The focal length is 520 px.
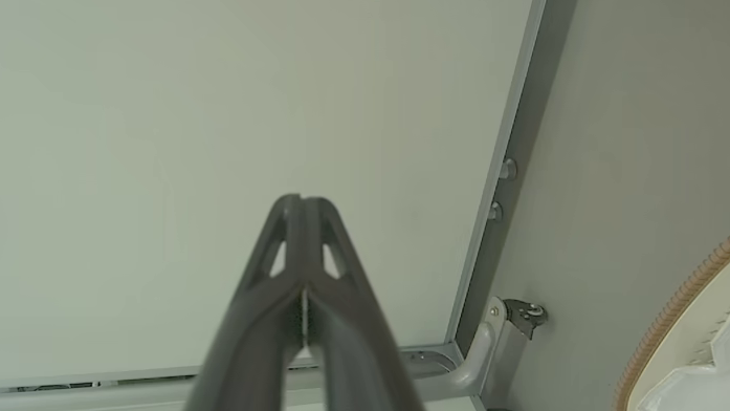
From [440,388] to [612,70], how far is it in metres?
0.58

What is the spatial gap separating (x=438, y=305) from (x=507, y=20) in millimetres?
539

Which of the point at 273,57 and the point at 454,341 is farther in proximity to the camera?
the point at 454,341

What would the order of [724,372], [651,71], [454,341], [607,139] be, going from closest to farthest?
[724,372], [651,71], [607,139], [454,341]

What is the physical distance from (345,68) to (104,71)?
12.83 inches

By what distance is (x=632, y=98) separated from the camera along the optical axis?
674 mm

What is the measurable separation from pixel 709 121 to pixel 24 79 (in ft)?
2.61

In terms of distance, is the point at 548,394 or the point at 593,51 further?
the point at 548,394

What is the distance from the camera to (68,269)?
779 mm

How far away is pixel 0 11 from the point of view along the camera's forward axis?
550 millimetres

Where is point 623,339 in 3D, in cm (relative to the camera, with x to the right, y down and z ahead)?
(32.6, 16.9, 72.1)

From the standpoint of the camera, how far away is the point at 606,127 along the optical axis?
72.0cm

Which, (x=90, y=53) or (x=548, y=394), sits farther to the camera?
(x=548, y=394)

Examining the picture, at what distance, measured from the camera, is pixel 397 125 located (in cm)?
78.0

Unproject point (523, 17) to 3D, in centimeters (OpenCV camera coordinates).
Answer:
(21.5, -25.8, 72.6)

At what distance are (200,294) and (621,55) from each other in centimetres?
72.1

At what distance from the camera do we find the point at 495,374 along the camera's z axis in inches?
40.52

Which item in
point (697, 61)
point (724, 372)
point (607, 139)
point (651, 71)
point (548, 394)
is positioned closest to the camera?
point (724, 372)

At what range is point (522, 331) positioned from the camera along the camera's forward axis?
86.4 cm

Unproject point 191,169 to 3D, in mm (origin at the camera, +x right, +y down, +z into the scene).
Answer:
(-258, -53, 739)

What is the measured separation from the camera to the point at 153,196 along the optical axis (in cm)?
74.8

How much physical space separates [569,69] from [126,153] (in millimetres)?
655

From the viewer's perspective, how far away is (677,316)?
1.500 feet
